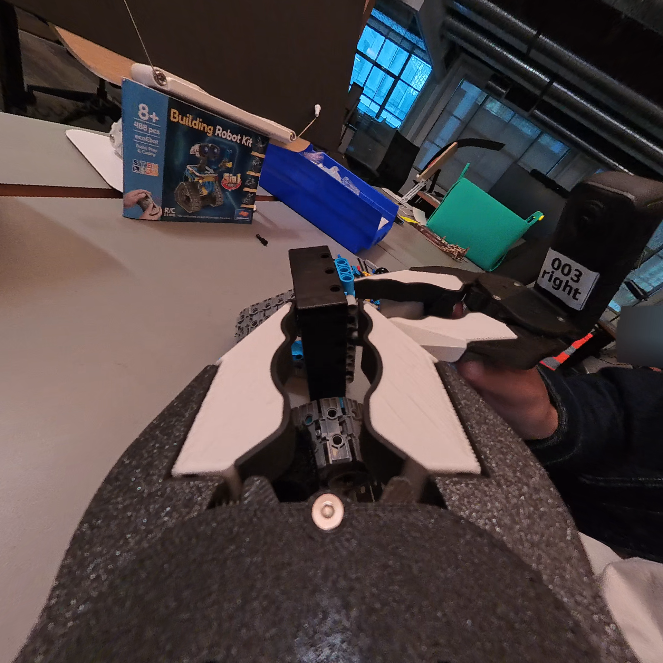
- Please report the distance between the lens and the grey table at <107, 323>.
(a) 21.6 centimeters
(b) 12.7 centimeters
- a
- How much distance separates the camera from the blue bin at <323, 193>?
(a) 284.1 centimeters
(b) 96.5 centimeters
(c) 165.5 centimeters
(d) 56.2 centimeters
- d
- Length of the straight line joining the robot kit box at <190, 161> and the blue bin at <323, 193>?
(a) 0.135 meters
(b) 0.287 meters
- b
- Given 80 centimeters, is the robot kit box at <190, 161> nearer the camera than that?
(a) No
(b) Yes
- b
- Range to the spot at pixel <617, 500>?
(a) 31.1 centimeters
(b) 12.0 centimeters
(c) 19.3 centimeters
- a
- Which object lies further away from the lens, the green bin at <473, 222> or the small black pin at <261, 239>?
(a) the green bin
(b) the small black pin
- a
